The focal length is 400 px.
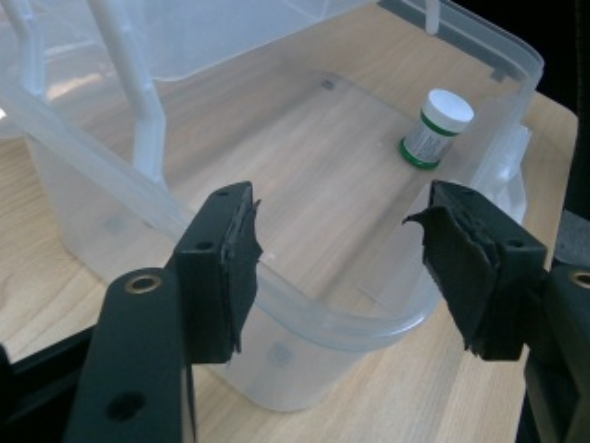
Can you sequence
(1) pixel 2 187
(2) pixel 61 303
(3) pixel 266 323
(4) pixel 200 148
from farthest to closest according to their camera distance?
(4) pixel 200 148, (1) pixel 2 187, (2) pixel 61 303, (3) pixel 266 323

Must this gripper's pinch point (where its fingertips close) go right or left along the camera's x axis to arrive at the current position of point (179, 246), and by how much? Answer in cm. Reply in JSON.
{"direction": "left", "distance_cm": 3.3}

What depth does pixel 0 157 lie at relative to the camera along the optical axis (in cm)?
24.9

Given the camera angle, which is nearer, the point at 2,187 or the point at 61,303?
the point at 61,303

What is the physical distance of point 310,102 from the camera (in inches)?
14.53

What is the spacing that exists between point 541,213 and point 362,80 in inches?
8.59

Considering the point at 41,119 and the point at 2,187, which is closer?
the point at 41,119

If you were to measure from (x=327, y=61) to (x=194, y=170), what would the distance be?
0.226 m

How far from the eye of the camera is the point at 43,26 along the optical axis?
15.3cm

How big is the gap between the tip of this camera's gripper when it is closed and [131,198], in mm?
69

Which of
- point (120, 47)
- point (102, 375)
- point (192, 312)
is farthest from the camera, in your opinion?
point (120, 47)

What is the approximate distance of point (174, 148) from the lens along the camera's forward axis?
0.949 ft

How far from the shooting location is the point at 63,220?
20.3 centimetres

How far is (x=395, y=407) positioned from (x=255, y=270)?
14.2 centimetres

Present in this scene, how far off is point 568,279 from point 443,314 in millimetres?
195

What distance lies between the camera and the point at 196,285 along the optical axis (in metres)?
0.080

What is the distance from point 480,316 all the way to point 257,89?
32.0cm

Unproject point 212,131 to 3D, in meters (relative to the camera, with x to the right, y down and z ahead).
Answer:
(-0.063, -0.069, 0.311)

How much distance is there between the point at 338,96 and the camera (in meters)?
0.386

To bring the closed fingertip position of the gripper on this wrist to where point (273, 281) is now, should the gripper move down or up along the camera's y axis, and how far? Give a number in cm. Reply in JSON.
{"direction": "down", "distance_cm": 2.2}

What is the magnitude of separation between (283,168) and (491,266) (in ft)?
0.772

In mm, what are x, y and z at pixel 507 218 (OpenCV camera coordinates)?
(48, -1, 87)

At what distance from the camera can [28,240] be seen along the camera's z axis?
22.0 cm

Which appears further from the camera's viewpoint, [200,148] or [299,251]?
[200,148]

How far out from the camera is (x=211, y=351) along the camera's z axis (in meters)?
0.085

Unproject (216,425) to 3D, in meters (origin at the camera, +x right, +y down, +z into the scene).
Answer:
(-0.036, 0.093, 0.184)

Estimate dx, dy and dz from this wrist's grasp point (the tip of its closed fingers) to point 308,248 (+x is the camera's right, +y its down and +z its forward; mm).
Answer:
(0, 22, 153)
